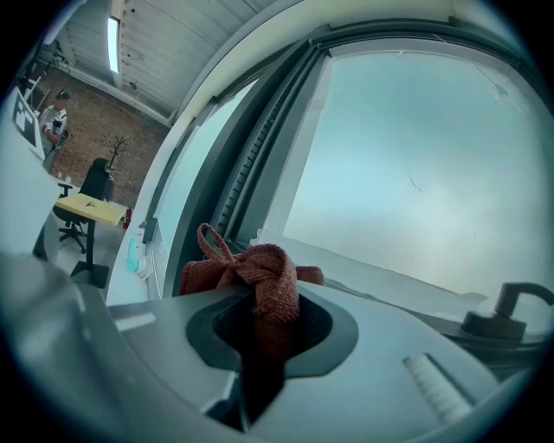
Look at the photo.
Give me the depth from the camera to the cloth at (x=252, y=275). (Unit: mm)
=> 78 mm, roughly.
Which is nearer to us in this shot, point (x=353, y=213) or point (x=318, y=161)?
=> It's point (x=353, y=213).
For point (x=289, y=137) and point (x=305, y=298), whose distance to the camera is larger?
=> Point (x=289, y=137) is more distant.
